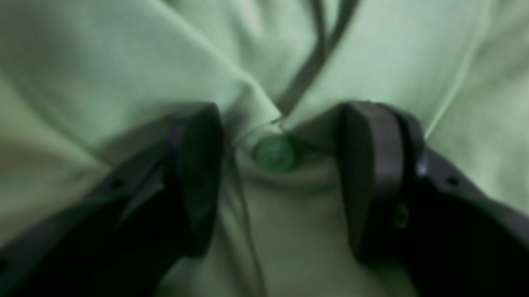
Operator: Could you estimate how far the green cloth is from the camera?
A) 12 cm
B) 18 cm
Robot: A) 12 cm
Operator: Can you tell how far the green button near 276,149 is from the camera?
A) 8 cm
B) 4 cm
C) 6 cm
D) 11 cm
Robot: D) 11 cm
